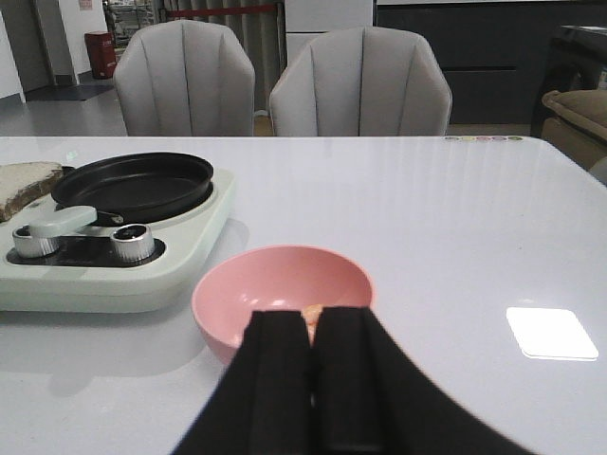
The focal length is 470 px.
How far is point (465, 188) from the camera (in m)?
0.66
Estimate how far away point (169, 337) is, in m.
0.39
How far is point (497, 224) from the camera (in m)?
0.56
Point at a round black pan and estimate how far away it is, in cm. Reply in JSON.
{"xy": [156, 185], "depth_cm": 54.2}
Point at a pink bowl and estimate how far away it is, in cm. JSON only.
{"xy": [281, 277], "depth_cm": 39.1}
